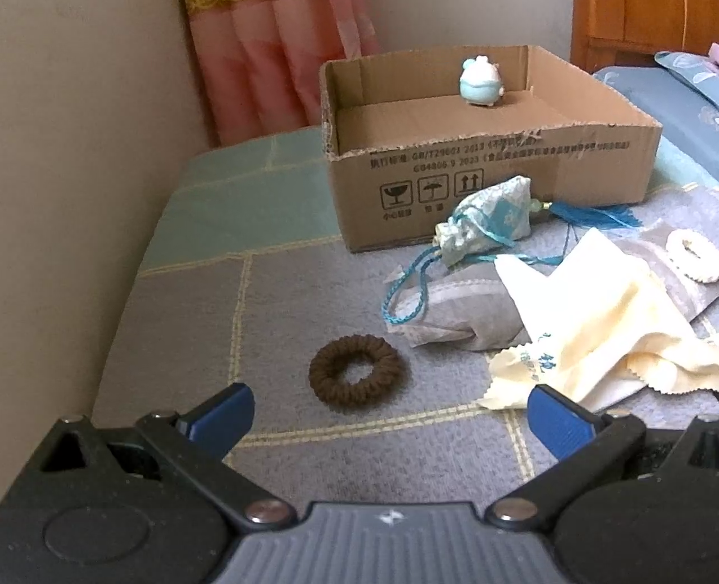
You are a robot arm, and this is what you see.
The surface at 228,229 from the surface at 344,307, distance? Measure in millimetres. They're about 144 mm apart.
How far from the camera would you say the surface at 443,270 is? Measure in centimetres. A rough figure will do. 27 cm from the camera.
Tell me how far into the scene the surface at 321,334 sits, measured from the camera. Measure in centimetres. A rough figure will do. Roughly 25 cm.
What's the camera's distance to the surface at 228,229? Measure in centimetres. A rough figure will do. About 34 cm.
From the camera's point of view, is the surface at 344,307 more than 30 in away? No
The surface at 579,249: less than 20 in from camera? Yes
